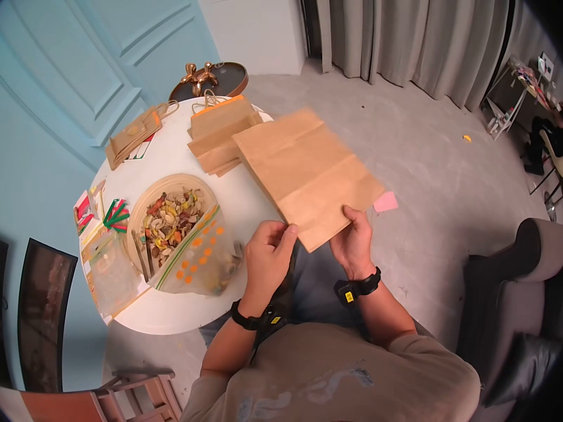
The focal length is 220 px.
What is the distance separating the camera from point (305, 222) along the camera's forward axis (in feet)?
1.266

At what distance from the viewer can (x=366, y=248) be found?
0.375 metres

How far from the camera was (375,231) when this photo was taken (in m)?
1.079

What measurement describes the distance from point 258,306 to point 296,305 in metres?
0.288

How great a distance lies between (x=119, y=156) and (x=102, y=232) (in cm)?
33.3

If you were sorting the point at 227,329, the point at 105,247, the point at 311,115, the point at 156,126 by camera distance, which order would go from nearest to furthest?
1. the point at 227,329
2. the point at 311,115
3. the point at 105,247
4. the point at 156,126

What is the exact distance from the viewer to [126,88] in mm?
777

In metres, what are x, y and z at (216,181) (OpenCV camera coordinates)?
(-0.184, -0.084, 0.588)

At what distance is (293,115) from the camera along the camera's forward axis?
0.444 meters

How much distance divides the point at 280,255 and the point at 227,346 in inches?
8.67

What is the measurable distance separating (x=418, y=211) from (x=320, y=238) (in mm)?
1006

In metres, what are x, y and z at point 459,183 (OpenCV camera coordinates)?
(1.326, -0.185, 1.187)

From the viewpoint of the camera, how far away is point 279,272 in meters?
0.356

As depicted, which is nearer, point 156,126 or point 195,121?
point 195,121

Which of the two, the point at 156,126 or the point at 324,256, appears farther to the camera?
the point at 156,126

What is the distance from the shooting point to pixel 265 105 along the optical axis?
160.5 cm

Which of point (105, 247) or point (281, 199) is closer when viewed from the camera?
point (281, 199)

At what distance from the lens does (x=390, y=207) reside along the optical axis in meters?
1.090

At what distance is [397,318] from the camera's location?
36.9 cm

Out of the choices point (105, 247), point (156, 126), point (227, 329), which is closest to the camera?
point (227, 329)

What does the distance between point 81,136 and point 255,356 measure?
1.184 metres

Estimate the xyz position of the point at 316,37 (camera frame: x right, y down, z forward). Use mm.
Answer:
(371, -1603, 1514)

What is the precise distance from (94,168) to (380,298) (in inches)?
49.86
